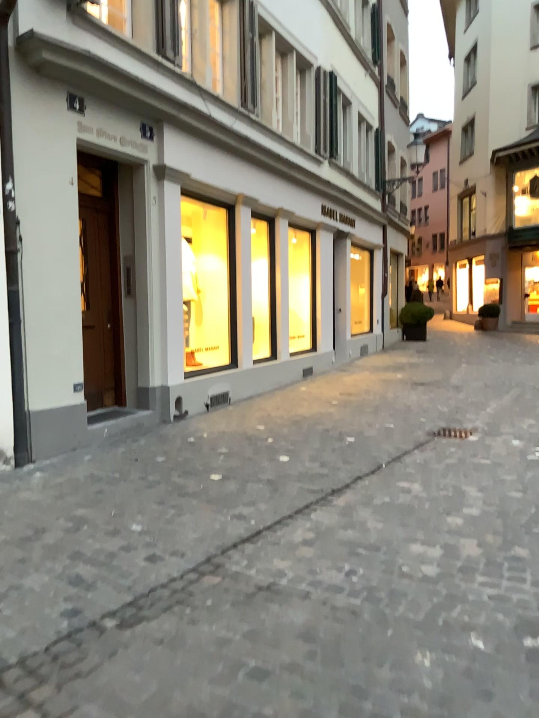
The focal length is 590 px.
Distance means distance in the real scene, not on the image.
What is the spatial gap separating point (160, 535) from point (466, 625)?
174cm

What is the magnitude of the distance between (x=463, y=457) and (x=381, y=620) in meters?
2.71

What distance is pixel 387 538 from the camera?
328 cm

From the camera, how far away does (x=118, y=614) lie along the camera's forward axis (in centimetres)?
256

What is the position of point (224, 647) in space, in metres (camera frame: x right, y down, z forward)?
(-0.17, 1.14, 2.28)

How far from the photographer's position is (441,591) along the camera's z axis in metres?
2.65

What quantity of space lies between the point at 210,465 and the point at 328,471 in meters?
0.95

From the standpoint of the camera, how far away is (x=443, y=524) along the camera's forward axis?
3.45 m

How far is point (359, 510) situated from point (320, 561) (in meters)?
0.79

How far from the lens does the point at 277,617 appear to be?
2488mm

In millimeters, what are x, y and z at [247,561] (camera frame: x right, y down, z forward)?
(-110, 1083, 3057)

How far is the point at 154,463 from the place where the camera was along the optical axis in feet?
15.9

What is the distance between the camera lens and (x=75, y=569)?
117 inches

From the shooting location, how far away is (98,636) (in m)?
2.39

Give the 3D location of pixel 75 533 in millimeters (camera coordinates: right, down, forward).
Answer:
(-1116, 1054, 3434)

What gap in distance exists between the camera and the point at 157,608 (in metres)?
2.61
